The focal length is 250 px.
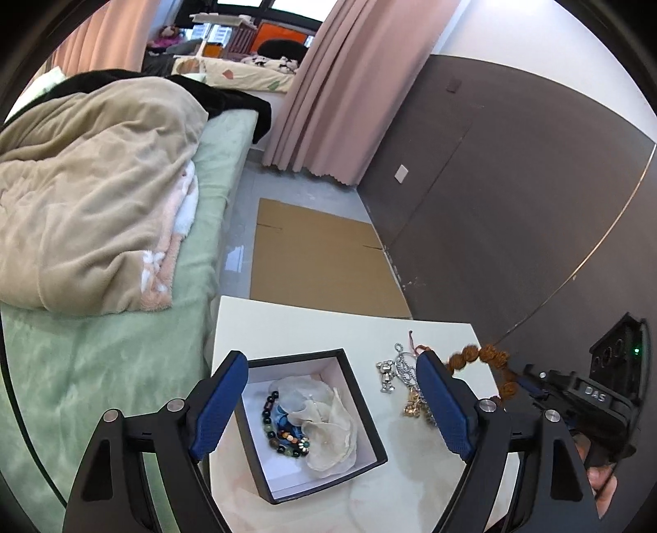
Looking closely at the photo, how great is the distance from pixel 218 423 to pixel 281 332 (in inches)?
8.26

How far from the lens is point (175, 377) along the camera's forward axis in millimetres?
203

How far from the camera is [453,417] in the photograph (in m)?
0.072

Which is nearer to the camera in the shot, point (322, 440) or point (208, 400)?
point (208, 400)

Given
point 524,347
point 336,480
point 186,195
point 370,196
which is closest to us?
point 336,480

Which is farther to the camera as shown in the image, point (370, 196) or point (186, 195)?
point (370, 196)

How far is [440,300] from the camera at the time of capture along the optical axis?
3.096 feet

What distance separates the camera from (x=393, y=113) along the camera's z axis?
1281 millimetres

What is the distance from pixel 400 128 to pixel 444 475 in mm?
1647

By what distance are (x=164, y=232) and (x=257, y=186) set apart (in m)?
1.163

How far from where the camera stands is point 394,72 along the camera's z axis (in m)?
1.044

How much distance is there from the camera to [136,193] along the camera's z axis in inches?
10.49

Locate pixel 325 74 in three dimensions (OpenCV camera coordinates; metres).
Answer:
(-0.026, -1.151, 1.024)

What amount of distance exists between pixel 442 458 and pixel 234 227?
107.3 cm

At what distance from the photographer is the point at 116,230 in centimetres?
21.7

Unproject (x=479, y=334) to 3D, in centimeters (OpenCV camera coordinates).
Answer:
(50.9, 17.0, 74.6)

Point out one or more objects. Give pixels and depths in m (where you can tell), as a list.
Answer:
- silver bear charm chain [387,375]
- beige blanket [95,205]
- black box [368,414]: 0.200 m
- dark wall [513,205]: 0.655 m
- bed [103,349]
- multi-coloured bead bracelet [272,427]

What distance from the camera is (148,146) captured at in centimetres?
30.8
